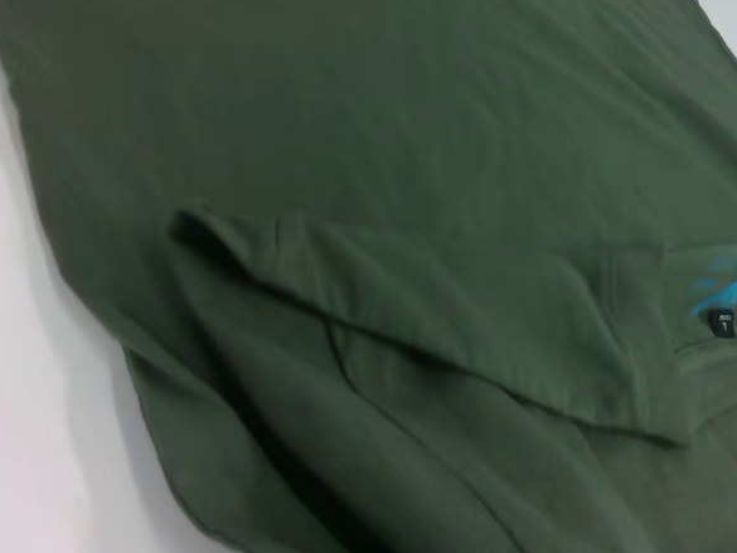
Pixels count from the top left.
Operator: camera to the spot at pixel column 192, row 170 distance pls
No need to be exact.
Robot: 0.27 meters
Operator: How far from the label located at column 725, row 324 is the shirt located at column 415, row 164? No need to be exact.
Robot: 0.17 meters
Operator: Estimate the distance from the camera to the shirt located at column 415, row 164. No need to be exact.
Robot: 0.33 meters
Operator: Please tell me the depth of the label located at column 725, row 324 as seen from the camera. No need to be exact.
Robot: 0.36 meters
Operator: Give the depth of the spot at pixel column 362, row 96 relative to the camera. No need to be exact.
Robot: 0.33 meters
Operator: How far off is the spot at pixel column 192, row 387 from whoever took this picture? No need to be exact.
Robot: 0.22 meters
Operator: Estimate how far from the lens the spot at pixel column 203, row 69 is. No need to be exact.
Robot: 0.30 meters
